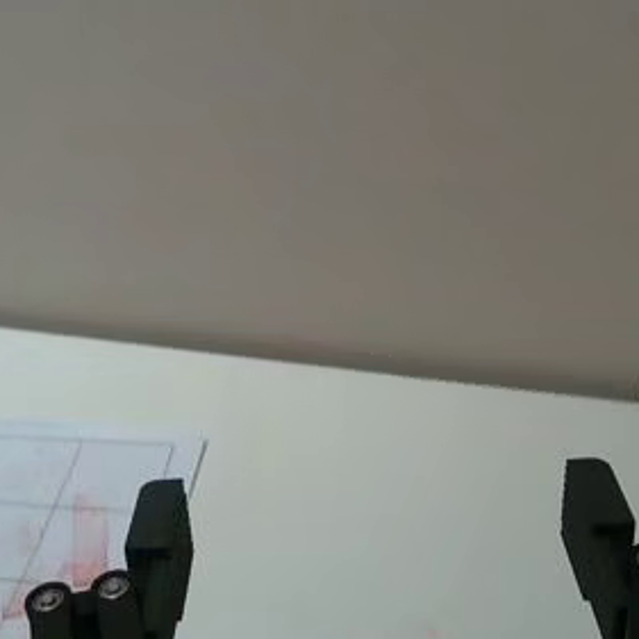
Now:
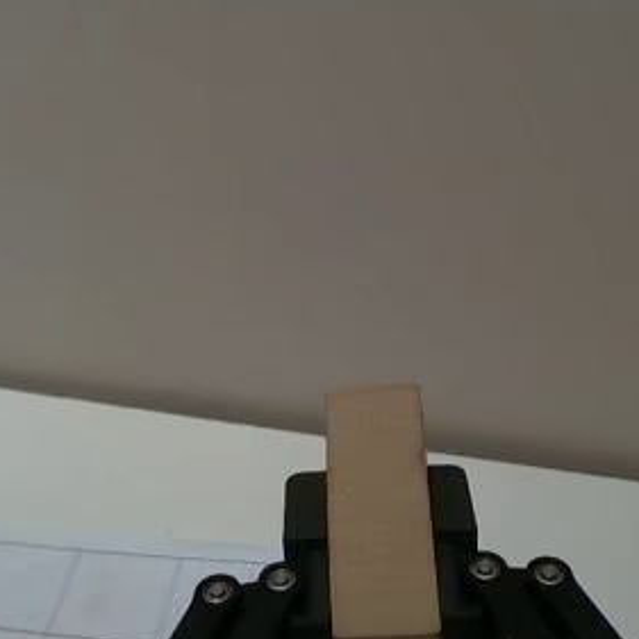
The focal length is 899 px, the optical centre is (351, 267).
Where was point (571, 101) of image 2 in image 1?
[296, 24]
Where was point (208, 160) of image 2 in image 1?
[21, 84]
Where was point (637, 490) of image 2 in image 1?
[398, 385]
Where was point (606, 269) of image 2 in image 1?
[346, 176]
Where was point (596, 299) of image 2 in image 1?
[344, 205]
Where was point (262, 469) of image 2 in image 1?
[78, 371]
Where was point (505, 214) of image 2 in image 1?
[261, 128]
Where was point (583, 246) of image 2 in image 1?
[325, 155]
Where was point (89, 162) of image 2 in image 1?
out of view
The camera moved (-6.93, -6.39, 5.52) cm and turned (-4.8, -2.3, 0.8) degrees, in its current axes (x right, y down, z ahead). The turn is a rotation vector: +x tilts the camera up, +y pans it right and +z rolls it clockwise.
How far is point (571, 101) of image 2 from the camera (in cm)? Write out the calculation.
In image 1: (296, 24)
Lens distortion: small
With the camera's turn undone = (296, 24) rotated by (4.8, 2.3, -0.8) degrees = (327, -58)
Shift in x = 327 - 571 = -244 px
Pixels from centre = 327 - 351 = -24 px
Depth = (focal length * move right - pixels from centre * move ahead) / shift = (899 * (-6.93) - (-24) * 5.52) / (-244) = (-6230.07 - (-132.48)) / (-244) = -6097.59 / (-244) = 25.0 cm
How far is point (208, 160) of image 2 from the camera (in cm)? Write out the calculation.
In image 1: (21, 84)
Lens distortion: small
With the camera's turn undone = (21, 84) rotated by (4.8, 2.3, -0.8) degrees = (52, 12)
Shift in x = 52 - 208 = -156 px
Pixels from centre = 52 - 351 = -299 px
Depth = (focal length * move right - pixels from centre * move ahead) / shift = (899 * (-6.93) - (-299) * 5.52) / (-156) = (-6230.07 - (-1650.48)) / (-156) = -4579.59 / (-156) = 29.4 cm
